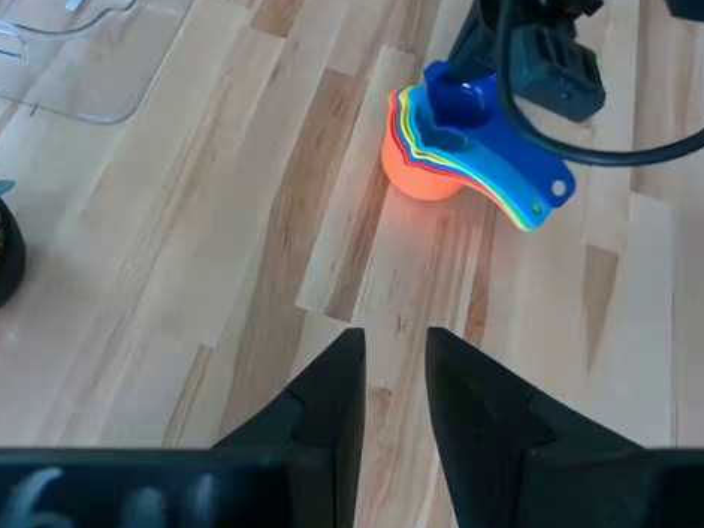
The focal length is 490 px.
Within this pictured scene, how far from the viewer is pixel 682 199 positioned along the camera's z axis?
458 mm

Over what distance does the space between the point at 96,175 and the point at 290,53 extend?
20.7cm

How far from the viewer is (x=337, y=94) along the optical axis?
1.468ft

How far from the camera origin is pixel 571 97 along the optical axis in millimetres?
245

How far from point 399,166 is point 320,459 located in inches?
13.83

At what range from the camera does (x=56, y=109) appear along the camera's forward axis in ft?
1.318

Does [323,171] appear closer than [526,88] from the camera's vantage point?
No

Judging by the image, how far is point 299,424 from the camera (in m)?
0.064

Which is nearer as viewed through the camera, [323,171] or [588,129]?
[323,171]

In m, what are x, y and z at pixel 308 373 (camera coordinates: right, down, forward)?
(-0.007, 0.018, 0.081)

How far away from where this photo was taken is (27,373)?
32.7 centimetres

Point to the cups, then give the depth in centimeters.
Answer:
(465, 136), 35.4 centimeters

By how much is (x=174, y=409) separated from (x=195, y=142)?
0.216 metres

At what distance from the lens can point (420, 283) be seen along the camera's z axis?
39.0 cm

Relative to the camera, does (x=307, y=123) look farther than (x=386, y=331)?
Yes

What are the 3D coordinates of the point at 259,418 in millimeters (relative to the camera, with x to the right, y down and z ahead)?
(-13, 21, 66)

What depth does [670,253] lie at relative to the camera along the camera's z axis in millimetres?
434

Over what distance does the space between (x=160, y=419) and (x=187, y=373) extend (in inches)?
1.36
